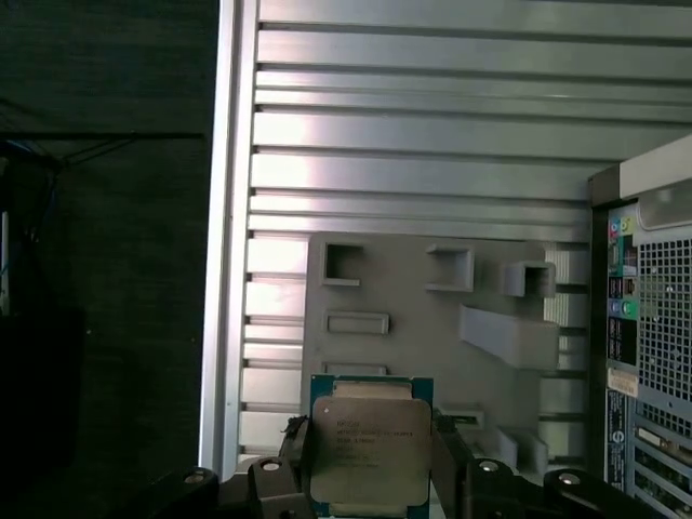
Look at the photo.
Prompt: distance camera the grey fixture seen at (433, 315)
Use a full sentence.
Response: The depth of the grey fixture seen at (433, 315) is 0.390 metres.

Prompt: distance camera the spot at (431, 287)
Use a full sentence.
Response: The depth of the spot at (431, 287) is 0.364 metres.

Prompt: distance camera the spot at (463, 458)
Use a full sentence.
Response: The depth of the spot at (463, 458) is 0.120 metres.

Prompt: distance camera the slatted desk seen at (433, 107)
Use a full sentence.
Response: The depth of the slatted desk seen at (433, 107) is 0.403 metres.

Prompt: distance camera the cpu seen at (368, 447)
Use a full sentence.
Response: The depth of the cpu seen at (368, 447) is 0.152 metres.

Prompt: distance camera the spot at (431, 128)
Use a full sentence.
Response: The depth of the spot at (431, 128) is 0.403 metres.

